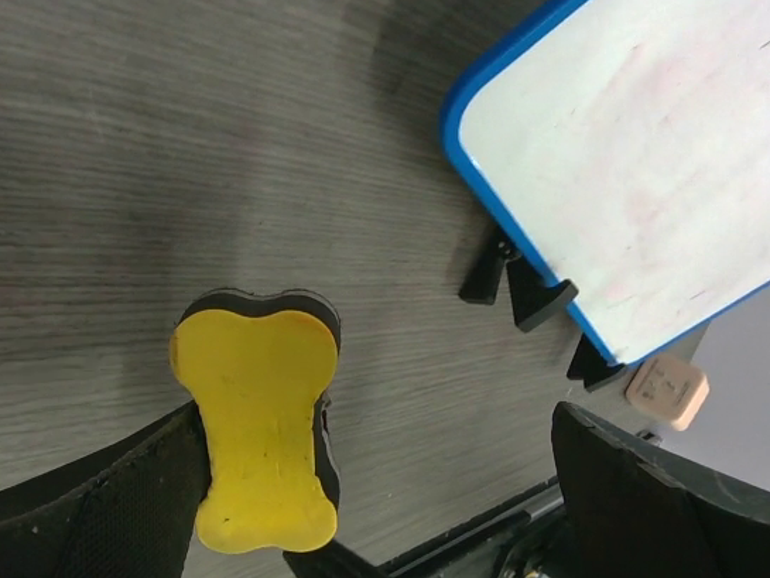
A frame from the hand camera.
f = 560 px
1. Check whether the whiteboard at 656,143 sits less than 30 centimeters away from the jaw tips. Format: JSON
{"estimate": true}
